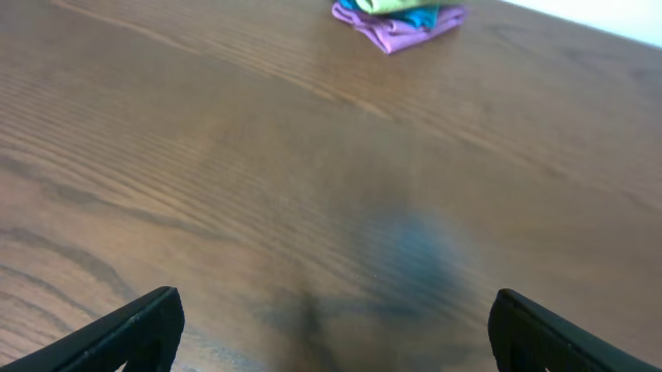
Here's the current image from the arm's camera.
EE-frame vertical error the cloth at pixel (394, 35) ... 58 millimeters up.
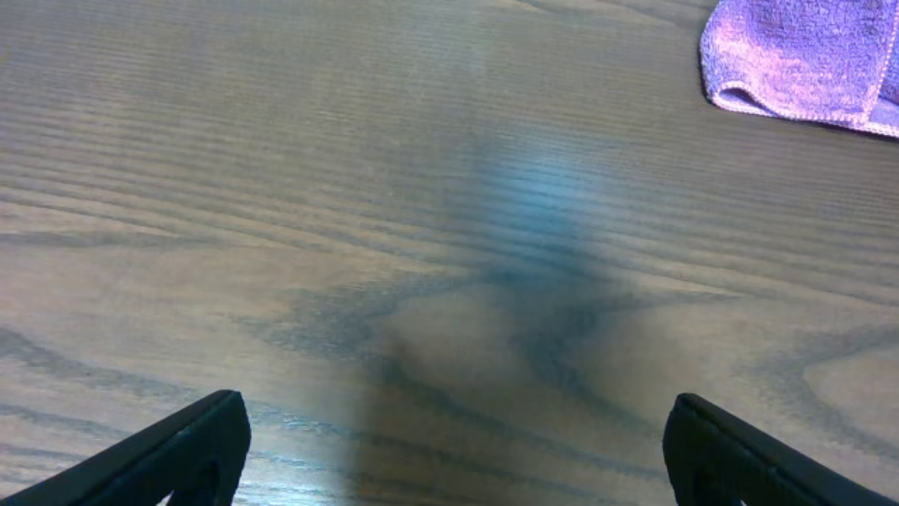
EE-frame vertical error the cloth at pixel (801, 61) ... 57 millimeters up.
